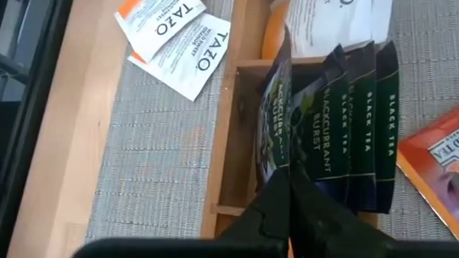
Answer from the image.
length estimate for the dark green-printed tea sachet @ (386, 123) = 63 millimeters
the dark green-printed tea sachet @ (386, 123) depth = 100 millimeters
